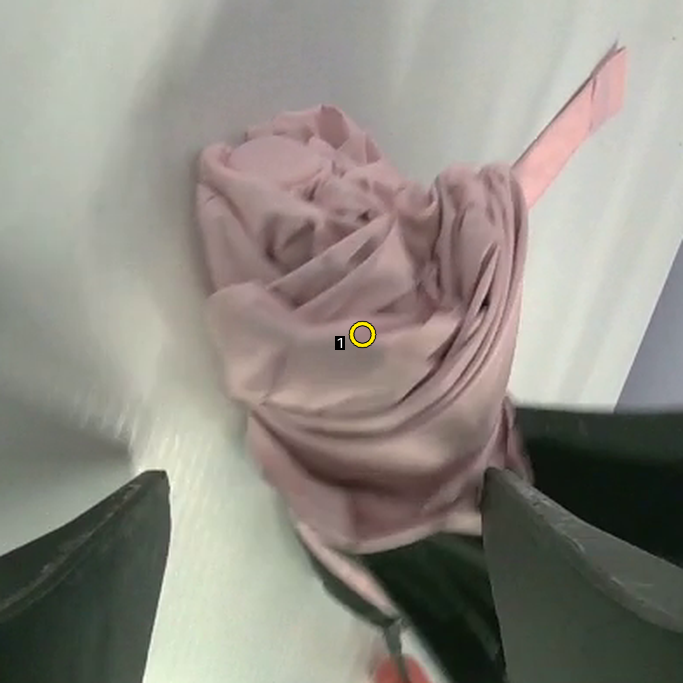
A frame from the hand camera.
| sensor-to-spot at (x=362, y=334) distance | 13.7 cm |
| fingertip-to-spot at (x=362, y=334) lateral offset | Right by 0.8 cm |
